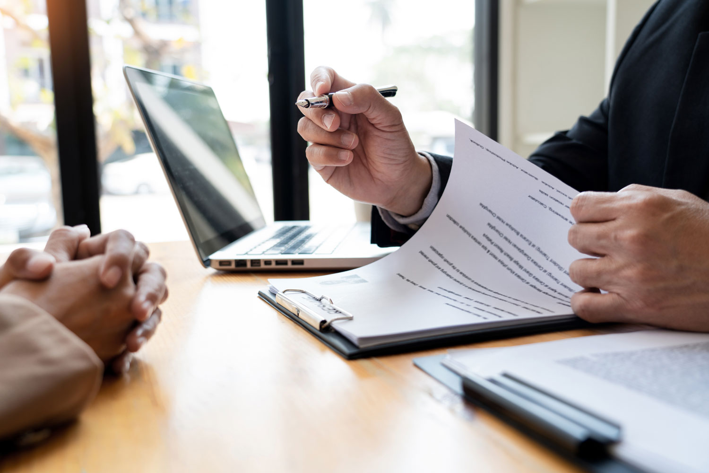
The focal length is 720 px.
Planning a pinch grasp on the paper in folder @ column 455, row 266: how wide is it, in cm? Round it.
19cm.
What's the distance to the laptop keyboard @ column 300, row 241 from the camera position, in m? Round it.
0.91m.
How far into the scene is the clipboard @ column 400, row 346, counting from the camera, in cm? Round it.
51cm.
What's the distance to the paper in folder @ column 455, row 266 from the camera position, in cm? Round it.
65cm.
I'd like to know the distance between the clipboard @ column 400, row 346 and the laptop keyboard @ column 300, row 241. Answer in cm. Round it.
42cm.
